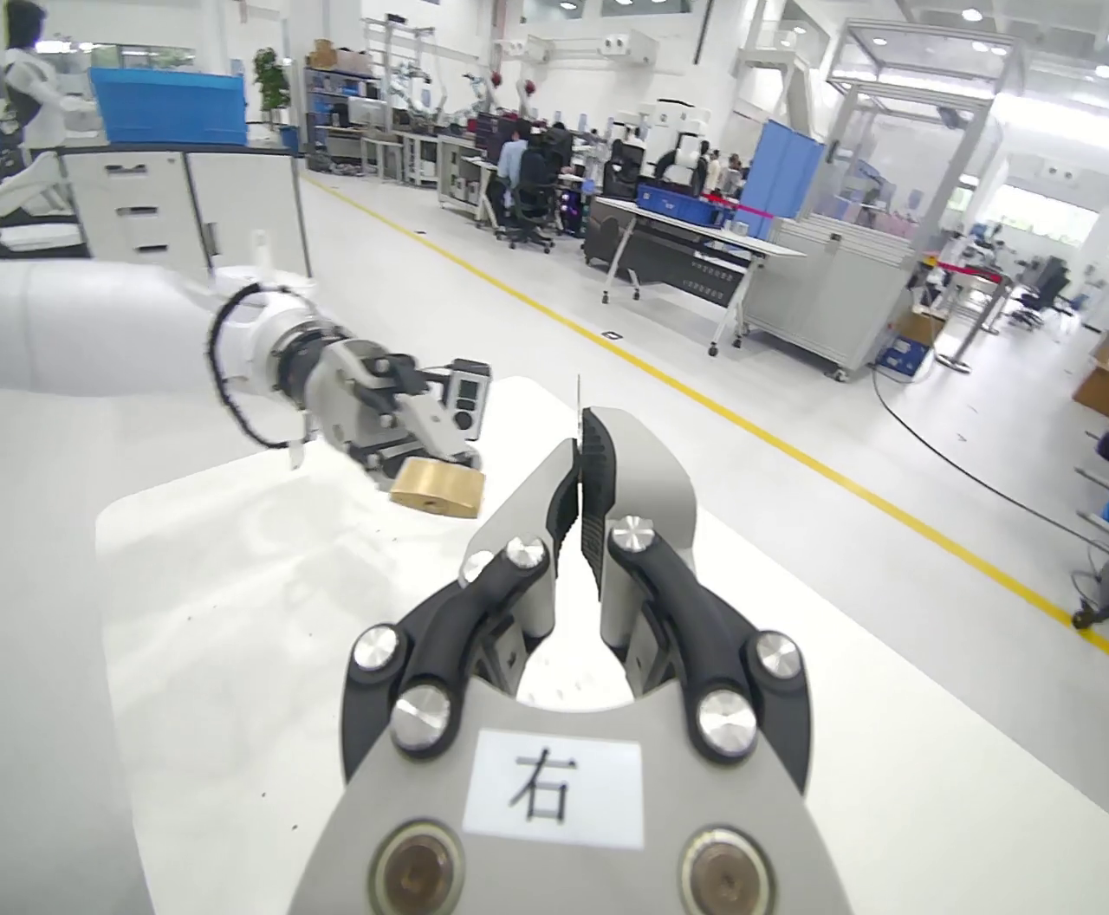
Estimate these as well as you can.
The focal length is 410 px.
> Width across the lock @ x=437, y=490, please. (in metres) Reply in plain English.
Width-wise, the lock @ x=437, y=490 comes in at 0.027 m.
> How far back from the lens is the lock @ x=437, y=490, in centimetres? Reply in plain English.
The camera is separated from the lock @ x=437, y=490 by 20.6 cm.
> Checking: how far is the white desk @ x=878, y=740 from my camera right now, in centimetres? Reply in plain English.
The depth of the white desk @ x=878, y=740 is 33.9 cm.
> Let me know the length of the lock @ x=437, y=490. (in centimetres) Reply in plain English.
The overall length of the lock @ x=437, y=490 works out to 4.5 cm.
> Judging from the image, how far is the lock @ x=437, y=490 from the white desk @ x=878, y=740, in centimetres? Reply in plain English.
The distance separating the lock @ x=437, y=490 and the white desk @ x=878, y=740 is roughly 44.0 cm.
